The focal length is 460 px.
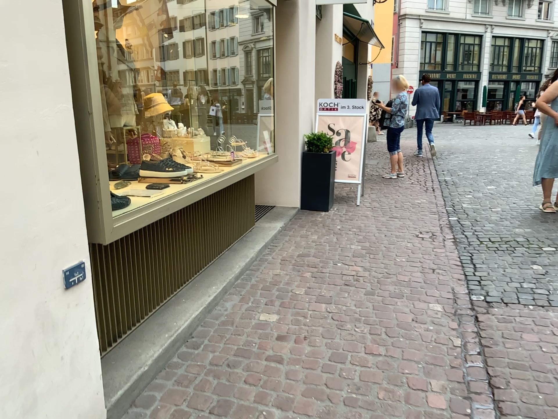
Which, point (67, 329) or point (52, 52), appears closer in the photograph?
point (52, 52)

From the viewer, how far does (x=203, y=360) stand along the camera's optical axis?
2471mm

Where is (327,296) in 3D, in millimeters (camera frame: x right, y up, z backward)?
(365, -603, -3221)

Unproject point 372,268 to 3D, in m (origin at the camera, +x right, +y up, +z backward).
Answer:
(0.79, -0.47, -3.75)

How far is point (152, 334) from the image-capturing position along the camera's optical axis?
2.56 meters

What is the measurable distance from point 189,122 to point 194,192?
205 centimetres

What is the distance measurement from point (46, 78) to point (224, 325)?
1.81 m

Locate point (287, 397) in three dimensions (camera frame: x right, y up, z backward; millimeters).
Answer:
(62, -874, -2168)

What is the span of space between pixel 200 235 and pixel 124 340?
3.59 ft

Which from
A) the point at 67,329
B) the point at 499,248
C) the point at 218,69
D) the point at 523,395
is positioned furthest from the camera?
the point at 218,69

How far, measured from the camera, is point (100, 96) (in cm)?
180

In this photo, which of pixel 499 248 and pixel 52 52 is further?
pixel 499 248

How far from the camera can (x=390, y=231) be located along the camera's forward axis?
474cm

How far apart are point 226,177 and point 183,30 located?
2048 millimetres

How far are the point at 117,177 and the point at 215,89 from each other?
86.8 inches

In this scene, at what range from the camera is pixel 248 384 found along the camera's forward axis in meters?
2.26

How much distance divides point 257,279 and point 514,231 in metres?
2.81

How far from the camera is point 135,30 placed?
3.40m

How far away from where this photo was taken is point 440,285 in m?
3.41

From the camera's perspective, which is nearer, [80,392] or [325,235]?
[80,392]

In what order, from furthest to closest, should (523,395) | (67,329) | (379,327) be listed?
(379,327) > (523,395) > (67,329)

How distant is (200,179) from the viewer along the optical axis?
2846 millimetres

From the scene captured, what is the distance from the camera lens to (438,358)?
98.2 inches
